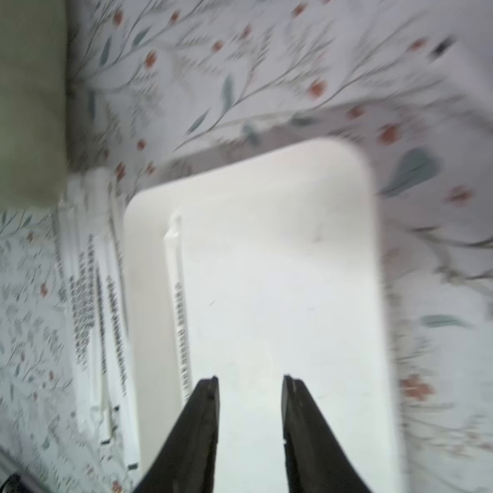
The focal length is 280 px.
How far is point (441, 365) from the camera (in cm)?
15.5
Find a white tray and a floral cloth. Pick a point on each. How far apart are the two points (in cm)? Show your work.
White tray: at (279, 227), depth ≈ 20.0 cm
Floral cloth: at (209, 78), depth ≈ 23.5 cm
Difference in the image plane ≈ 13.0 cm
Depth difference = 23.5 - 20.0 = 3.5 cm
Total distance = √(difference in the image plane² + depth difference²) = √(13.0² + 3.5²) = 13.5 cm
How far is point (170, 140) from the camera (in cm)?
25.7
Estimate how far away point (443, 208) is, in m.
0.154
